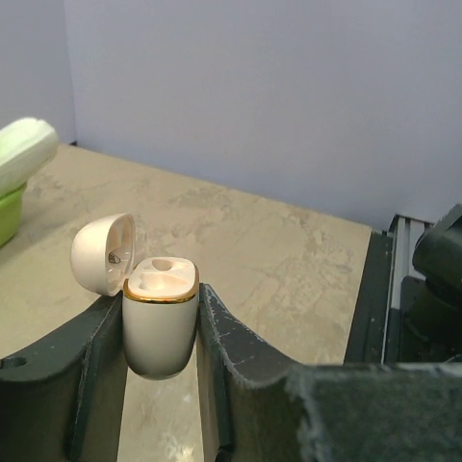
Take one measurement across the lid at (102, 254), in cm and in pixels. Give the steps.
Physical size: about 2.3 cm
Edge pixels: (102, 218), (102, 295)
Size in pixels = 295 - 218 = 77 px
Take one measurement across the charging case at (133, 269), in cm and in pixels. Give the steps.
Physical size: about 5.0 cm
Edge pixels: (102, 218), (189, 359)
Size in pixels = sqrt((189 - 102)^2 + (359 - 218)^2) = 166 px
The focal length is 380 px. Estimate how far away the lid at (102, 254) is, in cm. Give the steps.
Depth = focal length * physical size / size in pixels = 380 * 2.3 / 77 = 11.4 cm
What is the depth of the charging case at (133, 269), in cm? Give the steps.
Depth = focal length * physical size / size in pixels = 380 * 5.0 / 166 = 11.4 cm
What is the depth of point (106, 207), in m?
0.642
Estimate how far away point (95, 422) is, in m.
0.078
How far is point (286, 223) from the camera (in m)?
0.633
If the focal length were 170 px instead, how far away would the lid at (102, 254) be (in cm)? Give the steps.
Depth = focal length * physical size / size in pixels = 170 * 2.3 / 77 = 5.1 cm
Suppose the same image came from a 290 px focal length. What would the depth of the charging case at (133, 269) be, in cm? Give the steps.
Depth = focal length * physical size / size in pixels = 290 * 5.0 / 166 = 8.7 cm
